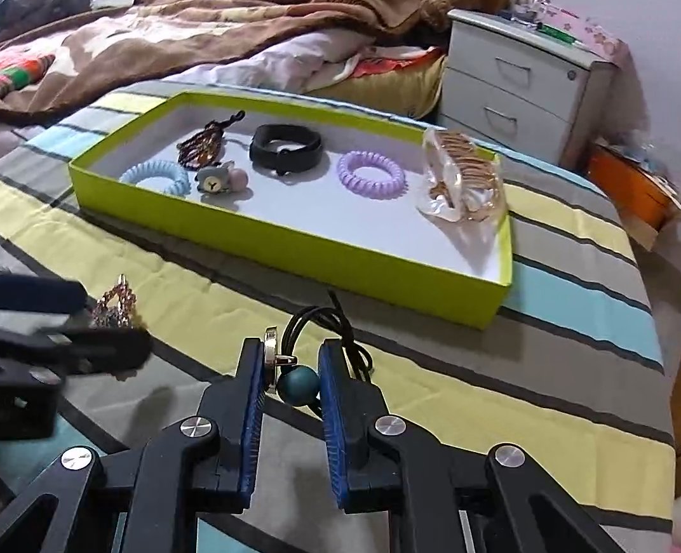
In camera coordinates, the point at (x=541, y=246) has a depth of 25.2 centimetres.
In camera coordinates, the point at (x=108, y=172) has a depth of 24.5 centimetres.
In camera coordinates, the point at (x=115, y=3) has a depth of 165.4 centimetres.
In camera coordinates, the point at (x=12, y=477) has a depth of 10.3 centimetres.
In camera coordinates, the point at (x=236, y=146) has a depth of 29.6 centimetres.
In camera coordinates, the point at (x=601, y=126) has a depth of 98.3 centimetres.
